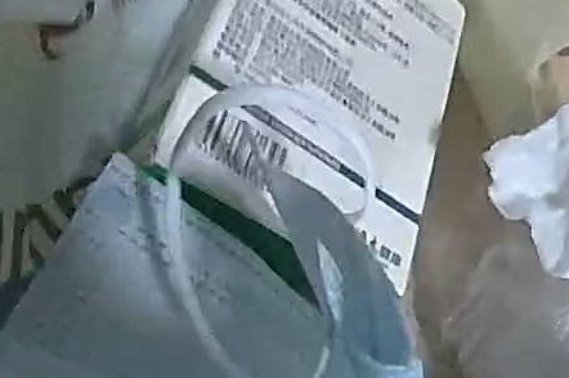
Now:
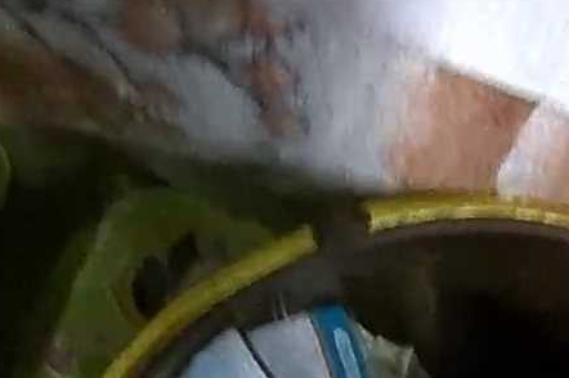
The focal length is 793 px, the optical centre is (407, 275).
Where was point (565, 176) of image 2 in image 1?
out of view
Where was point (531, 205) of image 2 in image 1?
out of view
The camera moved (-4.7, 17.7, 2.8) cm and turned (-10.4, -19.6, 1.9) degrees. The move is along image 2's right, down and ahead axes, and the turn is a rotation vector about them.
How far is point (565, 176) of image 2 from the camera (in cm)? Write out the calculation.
In image 1: out of view, so can't triangulate
Depth by eye ≈ 18.6 cm
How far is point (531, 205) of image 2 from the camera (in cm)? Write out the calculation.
In image 1: out of view, so can't triangulate
Depth by eye ≈ 19.8 cm
